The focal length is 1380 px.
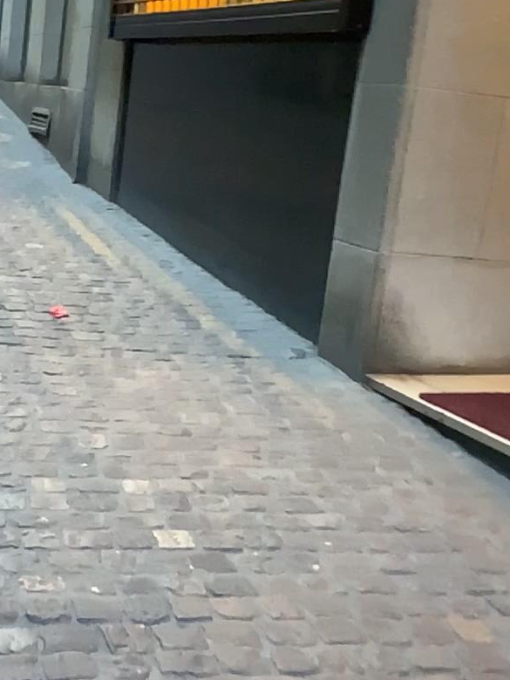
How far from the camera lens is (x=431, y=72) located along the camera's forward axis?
14.1 feet

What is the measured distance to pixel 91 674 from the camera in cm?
231

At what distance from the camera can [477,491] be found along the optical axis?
346cm

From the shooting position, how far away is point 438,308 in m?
4.44

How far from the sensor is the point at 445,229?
4.40 m

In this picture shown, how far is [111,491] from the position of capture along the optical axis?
10.3 feet

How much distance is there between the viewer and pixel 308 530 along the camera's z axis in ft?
10.1

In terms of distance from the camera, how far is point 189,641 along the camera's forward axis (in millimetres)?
2478

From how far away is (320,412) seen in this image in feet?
12.9
